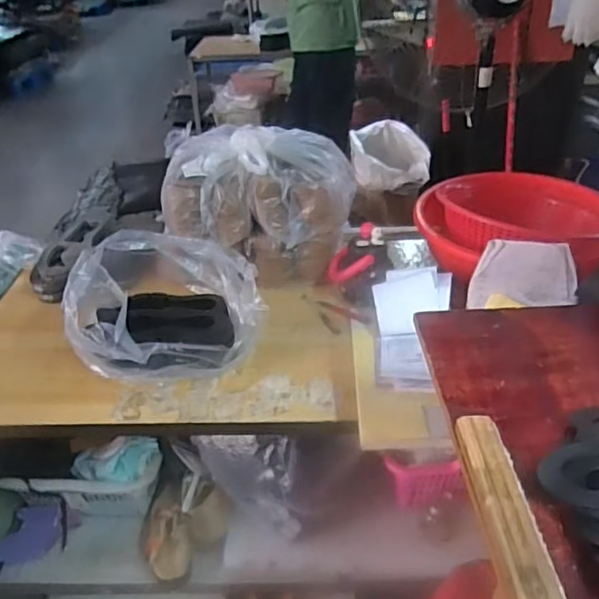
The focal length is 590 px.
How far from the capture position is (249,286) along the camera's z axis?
3.471 ft

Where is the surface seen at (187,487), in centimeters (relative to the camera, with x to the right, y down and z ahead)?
(-24.2, 40.6, 126.4)

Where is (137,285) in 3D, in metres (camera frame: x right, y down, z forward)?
(-0.363, -0.031, 1.318)

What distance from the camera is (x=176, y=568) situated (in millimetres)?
1204

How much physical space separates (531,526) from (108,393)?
78.9 cm

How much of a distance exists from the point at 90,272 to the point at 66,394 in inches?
9.72

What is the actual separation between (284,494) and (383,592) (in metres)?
0.36

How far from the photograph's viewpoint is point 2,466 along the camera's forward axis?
4.098ft

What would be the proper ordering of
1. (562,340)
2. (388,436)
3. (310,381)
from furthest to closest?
(310,381) > (388,436) > (562,340)

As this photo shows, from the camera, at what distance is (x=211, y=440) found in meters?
1.16

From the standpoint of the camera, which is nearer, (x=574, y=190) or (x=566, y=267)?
(x=566, y=267)

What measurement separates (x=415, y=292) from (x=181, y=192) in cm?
51.5

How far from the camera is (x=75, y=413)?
40.80 inches

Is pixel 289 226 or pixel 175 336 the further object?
pixel 289 226

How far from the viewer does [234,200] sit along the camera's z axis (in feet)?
3.98

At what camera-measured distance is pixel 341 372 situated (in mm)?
1071

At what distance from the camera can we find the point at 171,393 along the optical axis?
1.03 m

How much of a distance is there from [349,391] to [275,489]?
0.887 feet

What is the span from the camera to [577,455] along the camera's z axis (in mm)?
556

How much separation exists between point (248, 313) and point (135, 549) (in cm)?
65.0

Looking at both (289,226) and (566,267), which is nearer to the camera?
(566,267)

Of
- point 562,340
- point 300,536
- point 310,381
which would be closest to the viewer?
point 562,340

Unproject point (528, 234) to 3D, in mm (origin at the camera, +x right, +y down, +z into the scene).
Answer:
(516, -145, 1341)
